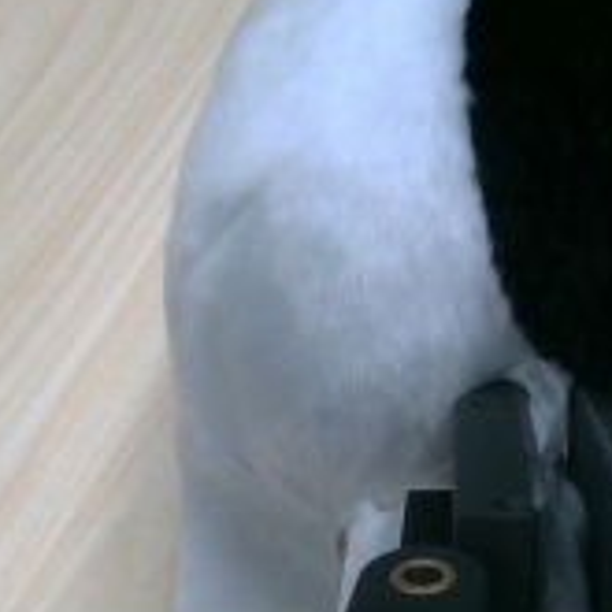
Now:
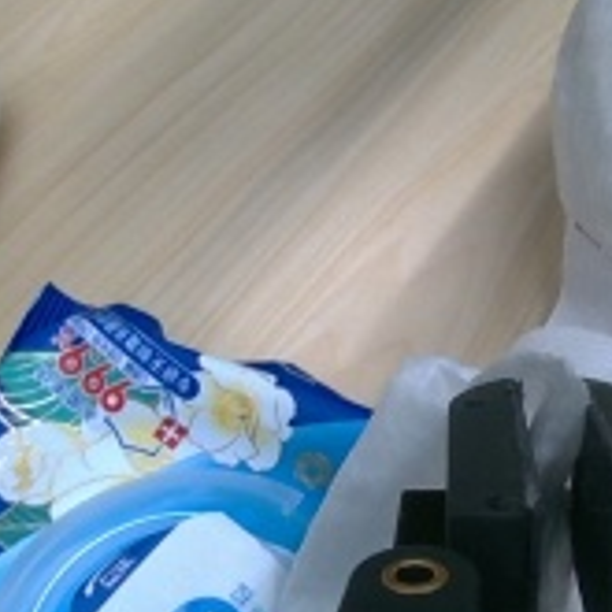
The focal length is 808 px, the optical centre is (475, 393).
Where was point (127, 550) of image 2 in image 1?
out of view
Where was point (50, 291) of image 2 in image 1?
out of view
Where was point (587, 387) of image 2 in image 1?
moved
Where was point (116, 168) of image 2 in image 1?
out of view
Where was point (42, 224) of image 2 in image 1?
out of view
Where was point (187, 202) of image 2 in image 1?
out of view
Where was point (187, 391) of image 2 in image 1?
out of view
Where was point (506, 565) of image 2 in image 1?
on the gripper
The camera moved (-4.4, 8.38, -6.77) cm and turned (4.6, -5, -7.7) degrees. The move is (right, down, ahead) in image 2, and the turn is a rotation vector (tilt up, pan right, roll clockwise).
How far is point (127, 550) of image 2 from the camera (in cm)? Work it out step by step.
Match in image 1: out of view, so can't triangulate
Estimated depth ≈ 15.9 cm
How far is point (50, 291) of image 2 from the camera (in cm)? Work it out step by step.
Match in image 1: out of view, so can't triangulate
Estimated depth ≈ 19.8 cm
